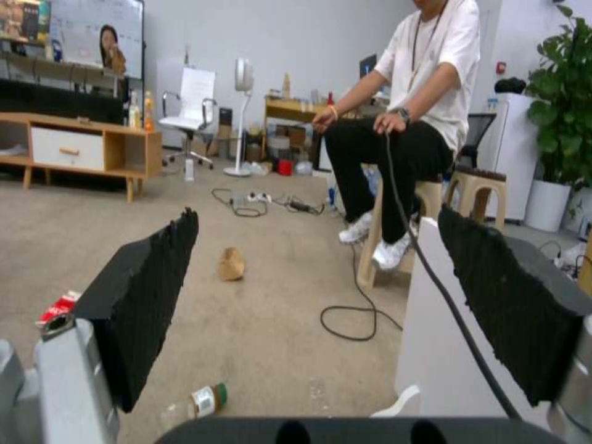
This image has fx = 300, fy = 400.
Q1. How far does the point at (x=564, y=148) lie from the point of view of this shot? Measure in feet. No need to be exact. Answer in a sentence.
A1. That's 10 feet.

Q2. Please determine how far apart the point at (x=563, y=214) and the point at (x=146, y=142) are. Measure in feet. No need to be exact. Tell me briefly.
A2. About 13 feet, straight-line.

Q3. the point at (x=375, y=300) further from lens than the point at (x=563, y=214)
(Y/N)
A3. N

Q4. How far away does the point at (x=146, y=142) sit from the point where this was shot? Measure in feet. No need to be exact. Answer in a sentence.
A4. That's 7 feet.

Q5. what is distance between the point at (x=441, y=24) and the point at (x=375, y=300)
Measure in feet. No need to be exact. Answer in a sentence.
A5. That's roughly 3 feet.

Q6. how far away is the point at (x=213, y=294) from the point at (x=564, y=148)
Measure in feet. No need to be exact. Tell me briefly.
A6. Estimated: 12 feet.

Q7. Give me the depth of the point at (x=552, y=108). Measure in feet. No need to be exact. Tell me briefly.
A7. 10 feet from the camera.

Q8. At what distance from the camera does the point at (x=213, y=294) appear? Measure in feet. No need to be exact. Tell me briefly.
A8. 4 feet or so.

